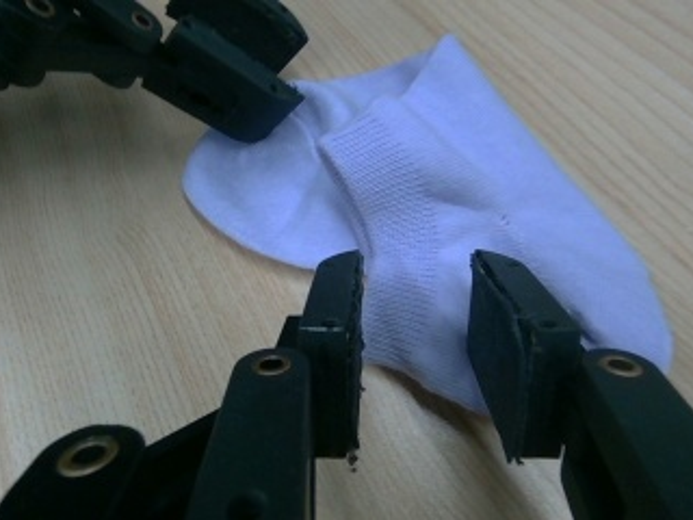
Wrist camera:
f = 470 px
Query: Range to the spot at pixel (178, 63)?
A) 189mm
B) 134mm
Result: B
Query: The spot at pixel (572, 417): more than 40mm from the lens or not?
A) Yes
B) No
Result: A
Query: whats closer to the camera the spot at pixel (397, 265) or the spot at pixel (204, 109)
A) the spot at pixel (397, 265)
B) the spot at pixel (204, 109)
Result: A
Query: How far from the camera would you say the spot at pixel (317, 107) is?
A) 151mm
B) 300mm
C) 76mm
Result: A
Query: Determine whether the spot at pixel (375, 248) is located at a distance greater than 300mm from the camera.
A) Yes
B) No
Result: B
